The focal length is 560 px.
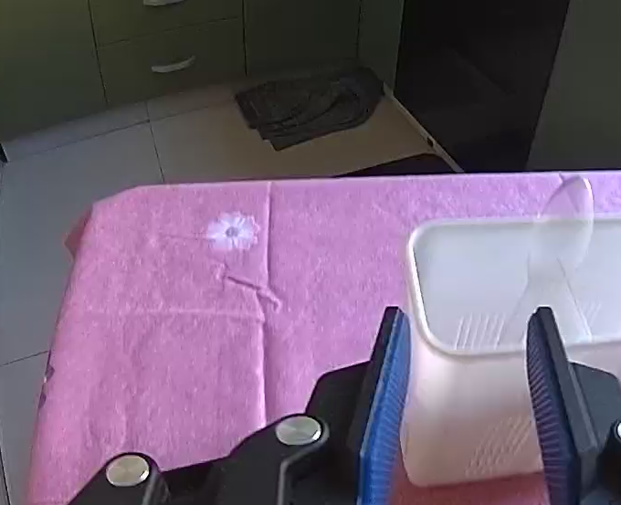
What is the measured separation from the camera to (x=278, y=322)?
386 millimetres

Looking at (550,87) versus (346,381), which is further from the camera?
(550,87)

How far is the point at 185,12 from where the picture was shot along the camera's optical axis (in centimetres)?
155.9

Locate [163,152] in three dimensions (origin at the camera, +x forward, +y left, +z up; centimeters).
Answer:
(168.4, 46.6, 29.0)

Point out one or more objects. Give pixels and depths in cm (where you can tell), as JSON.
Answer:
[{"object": "clear plastic spoon", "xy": [559, 239]}, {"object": "pink flowered tablecloth", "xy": [216, 321], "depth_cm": 38.8}, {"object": "white plastic utensil holder", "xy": [563, 321]}]

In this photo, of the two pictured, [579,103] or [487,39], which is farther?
[487,39]

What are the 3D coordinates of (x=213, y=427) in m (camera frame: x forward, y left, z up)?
(0.335, 0.064, -0.107)

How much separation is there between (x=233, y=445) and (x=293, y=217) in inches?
7.70

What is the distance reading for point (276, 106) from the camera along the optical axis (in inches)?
71.56

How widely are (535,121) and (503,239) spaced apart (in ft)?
3.303

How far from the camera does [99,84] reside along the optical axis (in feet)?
5.335

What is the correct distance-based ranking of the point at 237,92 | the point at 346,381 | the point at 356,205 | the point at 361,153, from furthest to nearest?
the point at 237,92, the point at 361,153, the point at 356,205, the point at 346,381

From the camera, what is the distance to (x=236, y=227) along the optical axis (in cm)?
44.9

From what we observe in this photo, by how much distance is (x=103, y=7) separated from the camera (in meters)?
1.446

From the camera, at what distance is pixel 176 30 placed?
159.1 cm

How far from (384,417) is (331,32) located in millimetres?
1860

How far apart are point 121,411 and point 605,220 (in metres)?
0.304

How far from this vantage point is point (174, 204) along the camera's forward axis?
18.45 inches
